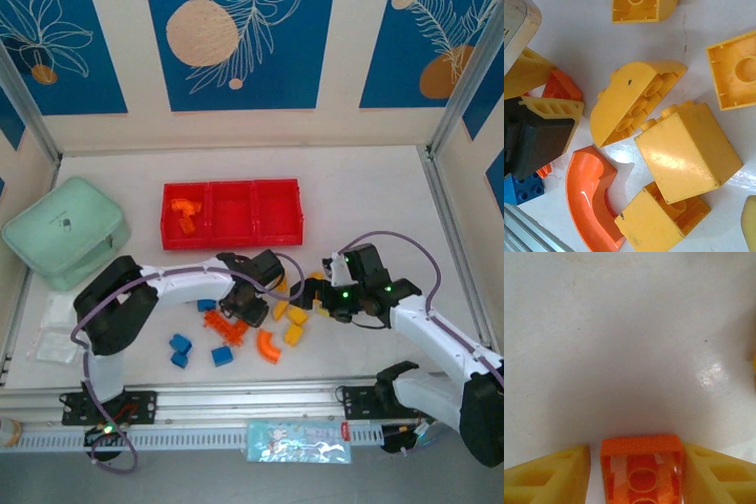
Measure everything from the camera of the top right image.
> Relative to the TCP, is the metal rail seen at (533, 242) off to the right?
No
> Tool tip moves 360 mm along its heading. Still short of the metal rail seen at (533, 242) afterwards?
No
